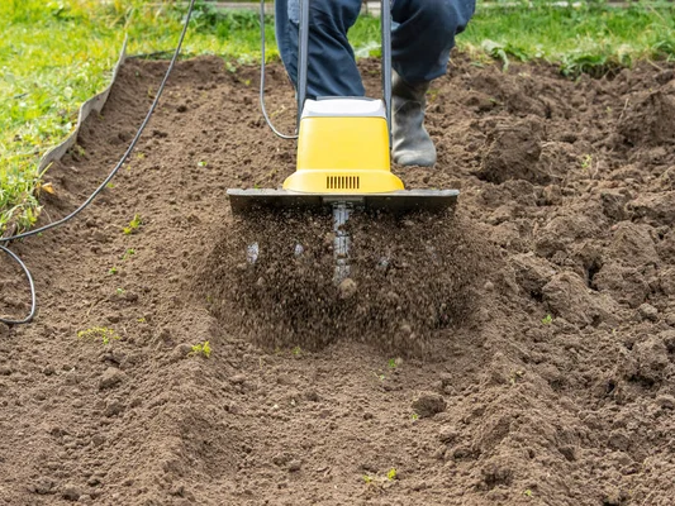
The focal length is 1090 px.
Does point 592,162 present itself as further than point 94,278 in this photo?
Yes

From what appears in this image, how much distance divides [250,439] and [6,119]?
324 centimetres

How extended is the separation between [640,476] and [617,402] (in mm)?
408

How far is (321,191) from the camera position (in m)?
3.58

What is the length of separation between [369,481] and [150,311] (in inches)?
51.9

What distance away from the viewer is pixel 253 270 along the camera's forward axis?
3.82m

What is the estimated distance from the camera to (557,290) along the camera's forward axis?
3.95m

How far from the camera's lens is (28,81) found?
20.8 feet

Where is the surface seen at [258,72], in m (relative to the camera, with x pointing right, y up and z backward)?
(-0.46, 1.06, -6.44)

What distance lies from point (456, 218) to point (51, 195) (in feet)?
6.13

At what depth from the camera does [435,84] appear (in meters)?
6.19

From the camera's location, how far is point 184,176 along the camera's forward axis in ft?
17.0

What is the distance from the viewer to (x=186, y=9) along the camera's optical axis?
7379 mm

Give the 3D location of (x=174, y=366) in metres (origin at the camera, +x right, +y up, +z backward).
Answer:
(-0.53, -0.37, -3.55)

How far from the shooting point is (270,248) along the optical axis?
12.4 feet

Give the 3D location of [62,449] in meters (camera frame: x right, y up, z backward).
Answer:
(-0.81, -0.58, -3.22)

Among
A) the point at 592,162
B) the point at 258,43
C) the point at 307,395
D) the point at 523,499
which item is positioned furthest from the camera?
the point at 258,43

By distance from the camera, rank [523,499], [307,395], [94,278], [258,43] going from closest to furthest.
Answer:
1. [523,499]
2. [307,395]
3. [94,278]
4. [258,43]

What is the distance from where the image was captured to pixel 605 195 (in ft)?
15.3

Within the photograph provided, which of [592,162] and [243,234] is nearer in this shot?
[243,234]

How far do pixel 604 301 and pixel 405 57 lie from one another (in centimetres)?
147

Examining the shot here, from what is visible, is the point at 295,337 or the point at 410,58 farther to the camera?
the point at 410,58

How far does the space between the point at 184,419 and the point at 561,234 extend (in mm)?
1878
